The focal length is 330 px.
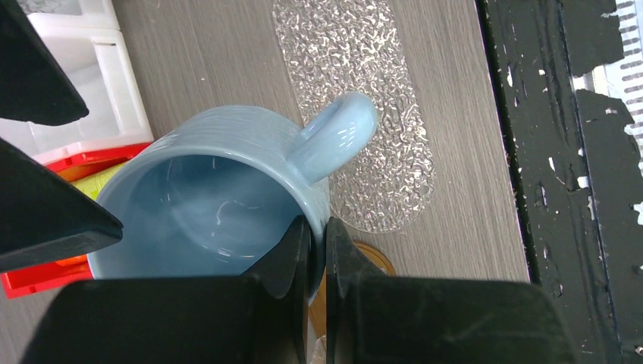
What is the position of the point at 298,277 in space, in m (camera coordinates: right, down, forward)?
(-0.006, 0.025, 0.085)

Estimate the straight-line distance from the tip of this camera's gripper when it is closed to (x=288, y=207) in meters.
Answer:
0.026

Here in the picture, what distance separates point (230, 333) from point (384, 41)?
0.342 metres

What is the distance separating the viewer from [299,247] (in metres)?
0.104

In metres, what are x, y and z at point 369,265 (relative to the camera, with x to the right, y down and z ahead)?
(0.013, 0.022, 0.088)

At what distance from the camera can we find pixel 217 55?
0.356 metres

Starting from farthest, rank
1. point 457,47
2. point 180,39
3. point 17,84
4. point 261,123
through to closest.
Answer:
point 180,39 > point 457,47 > point 261,123 > point 17,84

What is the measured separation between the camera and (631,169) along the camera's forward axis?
30.6 cm

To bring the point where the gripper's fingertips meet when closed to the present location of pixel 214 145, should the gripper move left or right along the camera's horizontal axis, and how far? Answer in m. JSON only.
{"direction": "left", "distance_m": 0.033}

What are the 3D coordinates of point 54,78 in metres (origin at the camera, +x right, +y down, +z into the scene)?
(-0.083, -0.033, 0.102)

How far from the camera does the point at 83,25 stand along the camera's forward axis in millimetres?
319

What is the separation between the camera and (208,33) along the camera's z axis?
1.165 feet

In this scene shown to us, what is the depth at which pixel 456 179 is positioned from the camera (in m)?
0.335

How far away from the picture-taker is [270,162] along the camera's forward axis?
116 millimetres

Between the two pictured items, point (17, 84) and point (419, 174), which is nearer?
point (17, 84)

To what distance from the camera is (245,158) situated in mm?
113

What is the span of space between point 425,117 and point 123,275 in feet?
0.958

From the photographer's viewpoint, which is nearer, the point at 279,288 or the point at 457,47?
the point at 279,288

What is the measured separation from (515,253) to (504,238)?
1.9cm

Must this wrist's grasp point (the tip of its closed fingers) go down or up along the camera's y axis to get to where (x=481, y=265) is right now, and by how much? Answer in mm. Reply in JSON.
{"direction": "down", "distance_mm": 68}

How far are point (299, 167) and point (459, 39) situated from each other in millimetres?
280

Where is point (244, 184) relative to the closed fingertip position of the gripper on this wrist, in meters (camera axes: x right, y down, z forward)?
(-0.038, -0.017, 0.026)

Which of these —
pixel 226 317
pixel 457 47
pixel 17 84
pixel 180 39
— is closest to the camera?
pixel 226 317

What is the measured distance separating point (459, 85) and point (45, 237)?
0.338 meters

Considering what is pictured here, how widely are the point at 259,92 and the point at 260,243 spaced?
222 mm

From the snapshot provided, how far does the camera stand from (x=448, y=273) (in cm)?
34.7
